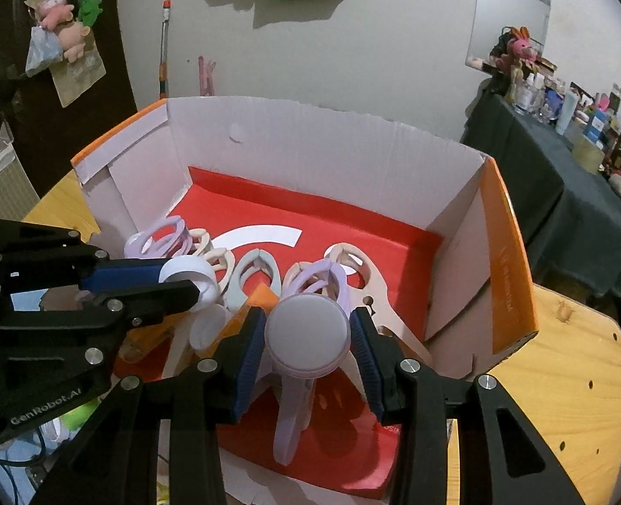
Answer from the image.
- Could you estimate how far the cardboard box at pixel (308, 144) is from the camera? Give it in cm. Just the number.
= 19.0
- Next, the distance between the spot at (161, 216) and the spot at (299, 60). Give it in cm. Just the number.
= 94.7
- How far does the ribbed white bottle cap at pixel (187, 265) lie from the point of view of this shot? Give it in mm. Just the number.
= 120
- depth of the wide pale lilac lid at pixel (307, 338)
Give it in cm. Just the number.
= 10.9
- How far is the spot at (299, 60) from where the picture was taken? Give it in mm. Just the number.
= 850
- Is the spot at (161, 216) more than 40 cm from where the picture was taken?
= no
